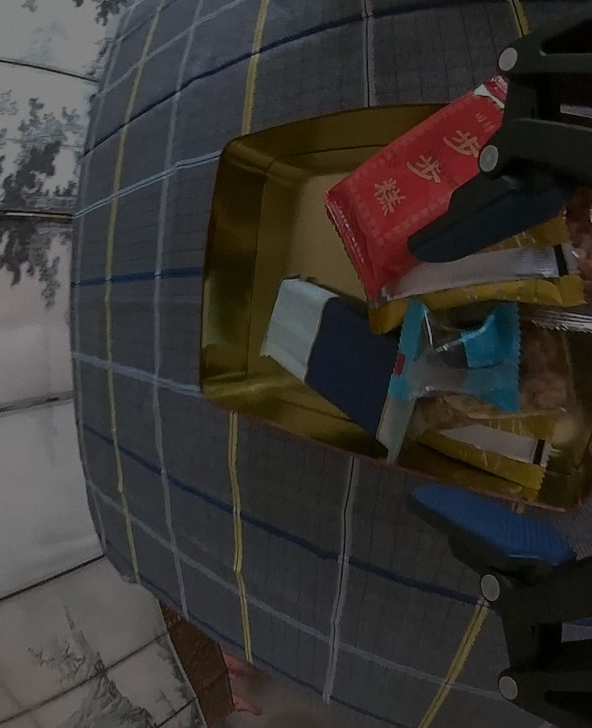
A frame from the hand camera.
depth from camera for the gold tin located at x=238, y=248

0.252 meters.

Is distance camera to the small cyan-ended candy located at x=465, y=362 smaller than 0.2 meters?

Yes.

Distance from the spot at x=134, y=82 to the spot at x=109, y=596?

1.331 meters.

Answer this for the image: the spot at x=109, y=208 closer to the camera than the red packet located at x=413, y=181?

No.

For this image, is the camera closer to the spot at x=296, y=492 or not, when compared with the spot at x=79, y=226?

Yes.

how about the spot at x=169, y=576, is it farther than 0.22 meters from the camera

Yes.

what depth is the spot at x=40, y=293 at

0.806 meters.

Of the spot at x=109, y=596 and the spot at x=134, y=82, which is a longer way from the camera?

The spot at x=109, y=596.

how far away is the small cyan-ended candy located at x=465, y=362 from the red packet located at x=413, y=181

0.076 meters.

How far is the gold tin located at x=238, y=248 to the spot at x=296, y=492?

0.181 meters.

